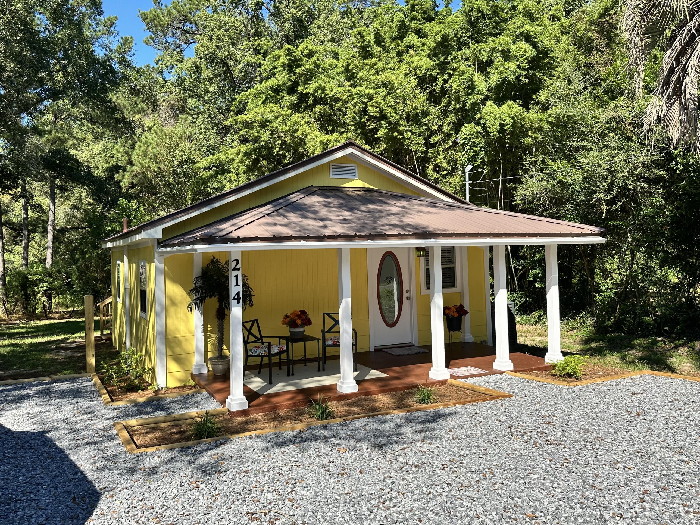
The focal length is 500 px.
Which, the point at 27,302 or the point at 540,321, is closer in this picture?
the point at 540,321

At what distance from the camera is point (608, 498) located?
4273 mm

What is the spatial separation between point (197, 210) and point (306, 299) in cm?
267

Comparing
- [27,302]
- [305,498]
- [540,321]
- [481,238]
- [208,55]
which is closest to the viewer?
[305,498]

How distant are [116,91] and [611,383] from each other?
19.8 m

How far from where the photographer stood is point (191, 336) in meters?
8.43

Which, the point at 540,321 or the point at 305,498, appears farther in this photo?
the point at 540,321

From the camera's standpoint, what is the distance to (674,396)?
24.2 ft

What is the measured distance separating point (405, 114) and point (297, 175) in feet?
31.6

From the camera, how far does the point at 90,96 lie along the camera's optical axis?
1757cm

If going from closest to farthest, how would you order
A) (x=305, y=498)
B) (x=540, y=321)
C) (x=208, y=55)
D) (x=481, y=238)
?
(x=305, y=498) < (x=481, y=238) < (x=540, y=321) < (x=208, y=55)

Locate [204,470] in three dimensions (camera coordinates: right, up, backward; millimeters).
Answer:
(-1431, -2040, -4898)

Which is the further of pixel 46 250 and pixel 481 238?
pixel 46 250

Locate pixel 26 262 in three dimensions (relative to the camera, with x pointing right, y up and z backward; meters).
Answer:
(-15.44, 0.01, -23.24)

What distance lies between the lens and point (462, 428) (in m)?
6.00

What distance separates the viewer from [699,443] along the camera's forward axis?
553 cm

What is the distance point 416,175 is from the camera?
10.5m

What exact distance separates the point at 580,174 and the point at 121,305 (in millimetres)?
12092

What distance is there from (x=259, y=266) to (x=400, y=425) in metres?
4.19

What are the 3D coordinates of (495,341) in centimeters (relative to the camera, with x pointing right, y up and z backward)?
(305, -165, -1072)

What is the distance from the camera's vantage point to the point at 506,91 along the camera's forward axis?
1721 centimetres

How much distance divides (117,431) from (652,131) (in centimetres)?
1255

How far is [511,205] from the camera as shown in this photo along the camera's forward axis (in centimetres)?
1795
